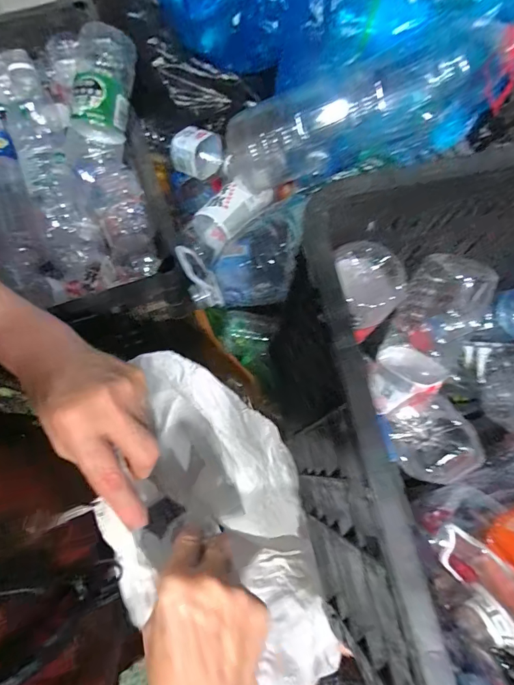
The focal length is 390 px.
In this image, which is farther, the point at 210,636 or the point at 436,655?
the point at 210,636

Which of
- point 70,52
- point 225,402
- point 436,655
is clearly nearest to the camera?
point 436,655

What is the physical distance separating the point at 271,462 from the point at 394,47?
0.464 metres

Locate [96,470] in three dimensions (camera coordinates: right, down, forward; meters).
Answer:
(-0.103, 0.083, 0.237)

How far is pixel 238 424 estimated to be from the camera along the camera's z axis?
1.265 ft

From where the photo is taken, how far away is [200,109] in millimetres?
613

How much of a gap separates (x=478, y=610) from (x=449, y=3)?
0.543 metres

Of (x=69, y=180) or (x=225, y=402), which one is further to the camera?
(x=69, y=180)

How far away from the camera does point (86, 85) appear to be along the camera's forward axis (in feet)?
1.406

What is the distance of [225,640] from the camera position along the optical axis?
0.234 meters

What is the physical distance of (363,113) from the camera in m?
0.470

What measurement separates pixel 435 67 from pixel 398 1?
0.075 m

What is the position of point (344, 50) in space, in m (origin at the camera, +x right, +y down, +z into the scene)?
(0.091, -0.313, 0.438)

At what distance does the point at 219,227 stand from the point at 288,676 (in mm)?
520

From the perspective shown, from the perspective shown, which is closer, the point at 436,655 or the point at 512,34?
the point at 436,655

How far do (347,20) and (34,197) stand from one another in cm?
40.6

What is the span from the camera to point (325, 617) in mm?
436

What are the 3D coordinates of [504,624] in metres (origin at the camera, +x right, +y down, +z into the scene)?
(0.172, 0.199, 0.279)

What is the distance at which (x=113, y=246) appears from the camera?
0.578 meters

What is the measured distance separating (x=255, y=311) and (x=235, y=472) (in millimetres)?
247

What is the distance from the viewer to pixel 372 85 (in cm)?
45.1

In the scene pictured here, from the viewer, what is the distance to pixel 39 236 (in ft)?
1.619

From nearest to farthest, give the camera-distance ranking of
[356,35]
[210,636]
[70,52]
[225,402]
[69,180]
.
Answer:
[210,636] < [225,402] < [356,35] < [69,180] < [70,52]
